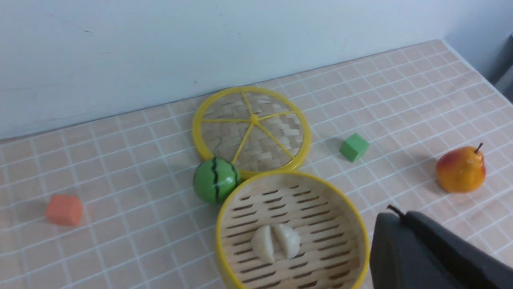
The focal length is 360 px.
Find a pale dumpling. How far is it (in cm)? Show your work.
Position in the image: (262, 247)
Edge pixels: (259, 228), (264, 261)
Size in the image = √((264 − 259)² + (261 − 228)²) = 33 px
Physical size ≈ 4.9 cm
Distance from the camera = focal length × physical size ÷ size in the image = 360 × 4.9 ÷ 33 = 53.5 cm
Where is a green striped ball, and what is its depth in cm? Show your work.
Position in the image: (216, 181)
Edge pixels: (199, 196), (230, 162)
Size in the image = √((230 − 199)² + (196 − 162)²) = 46 px
Physical size ≈ 7.1 cm
Distance from the camera = focal length × physical size ÷ size in the image = 360 × 7.1 ÷ 46 = 55.6 cm
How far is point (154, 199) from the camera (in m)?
0.605
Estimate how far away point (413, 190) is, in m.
0.685
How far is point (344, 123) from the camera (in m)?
0.764
